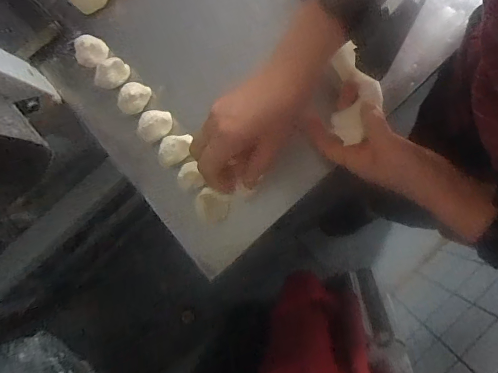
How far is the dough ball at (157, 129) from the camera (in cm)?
40.8
